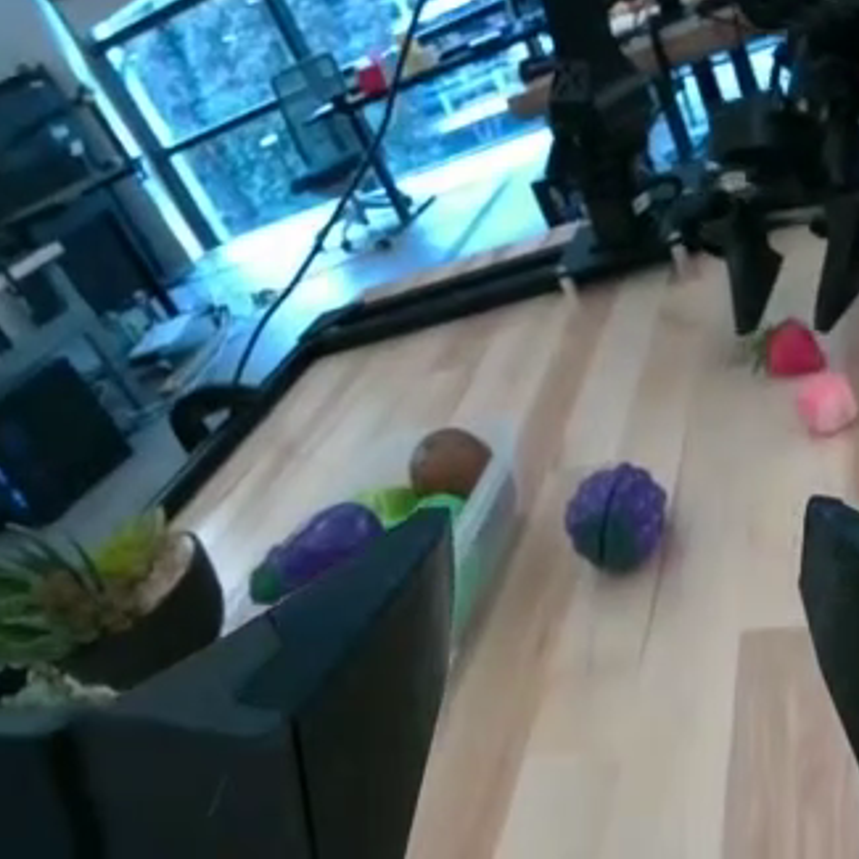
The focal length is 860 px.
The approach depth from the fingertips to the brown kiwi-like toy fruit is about 0.338m.
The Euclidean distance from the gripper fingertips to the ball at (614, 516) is 0.305m.
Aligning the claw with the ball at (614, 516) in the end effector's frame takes 0.023m to the right and 0.140m down.
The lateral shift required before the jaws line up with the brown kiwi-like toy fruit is 0.064m to the left.
